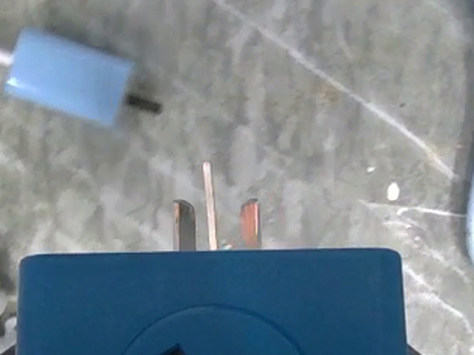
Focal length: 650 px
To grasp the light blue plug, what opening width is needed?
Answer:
26 millimeters
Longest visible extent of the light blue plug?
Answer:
43 millimeters
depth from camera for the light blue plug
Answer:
243 millimeters
